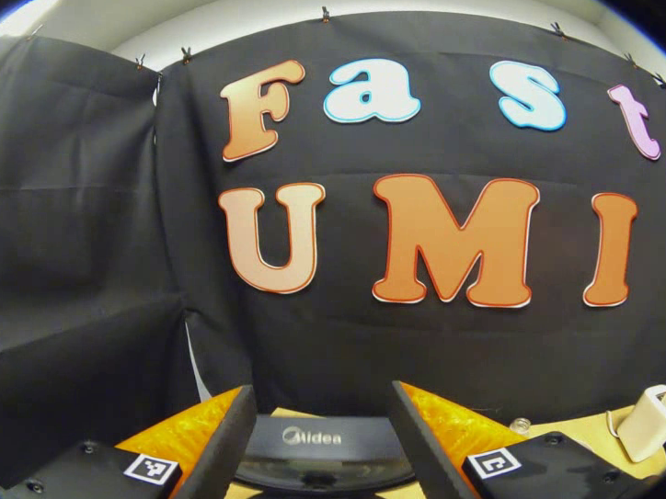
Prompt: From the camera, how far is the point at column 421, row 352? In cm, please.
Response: 62.4 cm from the camera.

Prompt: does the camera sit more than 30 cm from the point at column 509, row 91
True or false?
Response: True.

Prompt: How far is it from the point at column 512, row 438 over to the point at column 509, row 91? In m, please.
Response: Close to 0.745 m.

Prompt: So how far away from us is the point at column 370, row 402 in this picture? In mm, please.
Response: 685 mm.

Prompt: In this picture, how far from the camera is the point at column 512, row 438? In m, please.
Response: About 0.073 m from the camera.

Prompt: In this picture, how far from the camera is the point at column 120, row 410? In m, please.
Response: The depth is 0.562 m.

